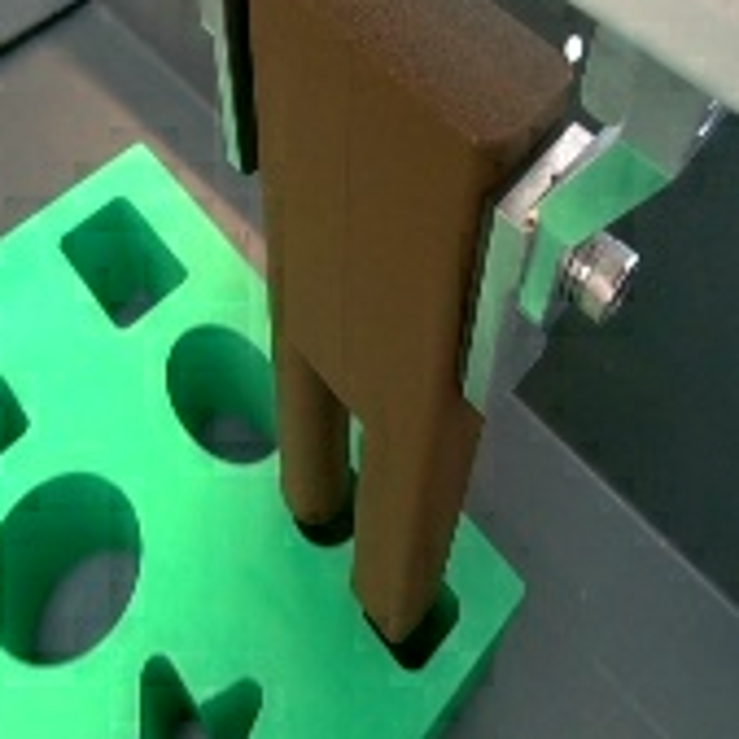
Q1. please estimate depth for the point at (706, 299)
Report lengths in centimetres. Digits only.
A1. 25.6

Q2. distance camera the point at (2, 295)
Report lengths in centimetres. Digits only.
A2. 27.4

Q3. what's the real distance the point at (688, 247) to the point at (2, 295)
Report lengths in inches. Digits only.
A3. 10.6

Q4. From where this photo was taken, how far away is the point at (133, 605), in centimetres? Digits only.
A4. 22.0

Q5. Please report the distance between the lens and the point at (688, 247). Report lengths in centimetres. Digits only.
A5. 25.4

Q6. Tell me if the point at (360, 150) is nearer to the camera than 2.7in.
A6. No.

